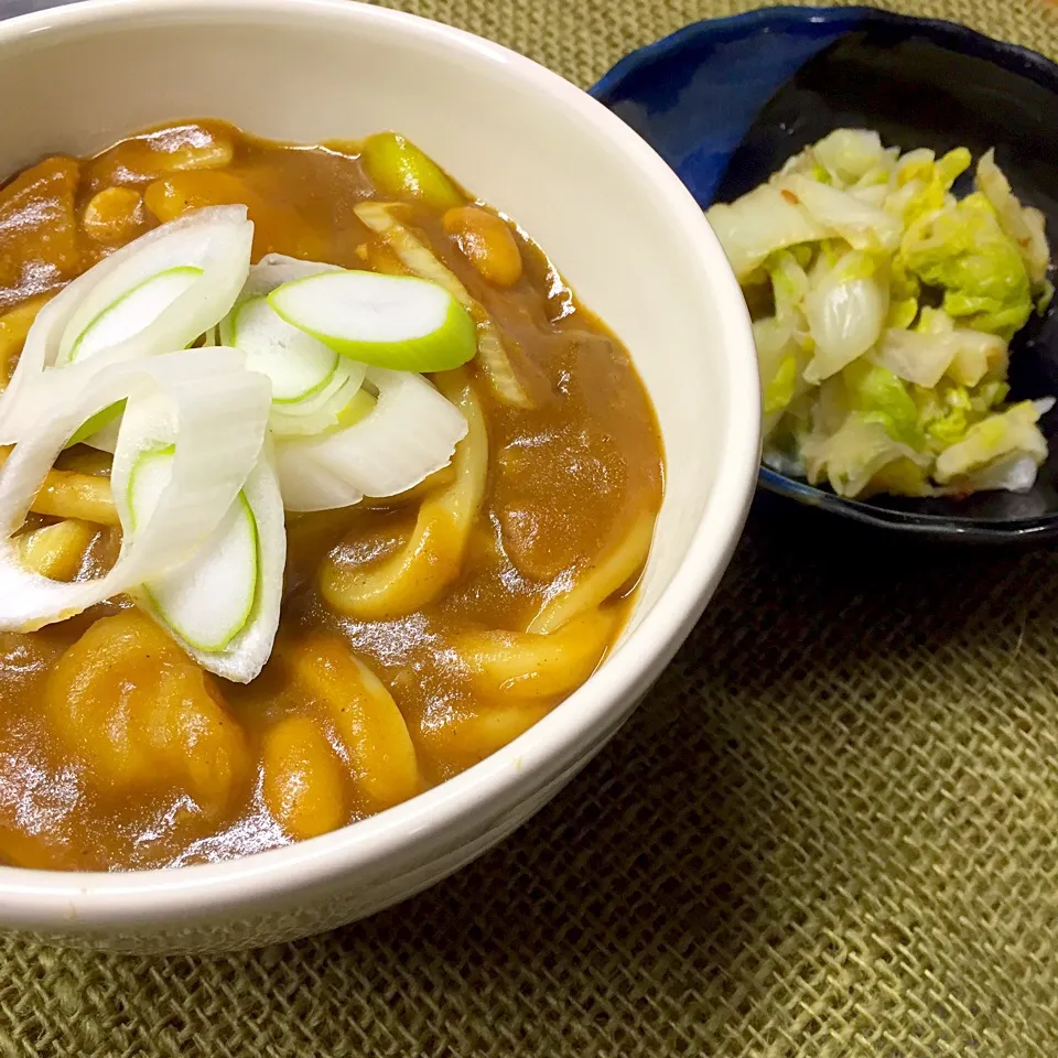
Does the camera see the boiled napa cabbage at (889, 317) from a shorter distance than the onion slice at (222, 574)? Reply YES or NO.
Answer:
NO
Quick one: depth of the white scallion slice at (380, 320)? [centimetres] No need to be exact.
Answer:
Roughly 29 centimetres from the viewpoint.
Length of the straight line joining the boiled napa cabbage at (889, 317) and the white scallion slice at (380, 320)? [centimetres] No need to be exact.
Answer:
Around 17 centimetres.
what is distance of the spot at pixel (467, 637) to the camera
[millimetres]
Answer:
The spot at pixel (467, 637) sits about 285 millimetres away.
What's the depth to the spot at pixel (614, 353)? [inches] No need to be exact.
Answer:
The depth is 12 inches.
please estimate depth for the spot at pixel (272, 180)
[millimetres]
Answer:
Roughly 330 millimetres from the viewpoint.
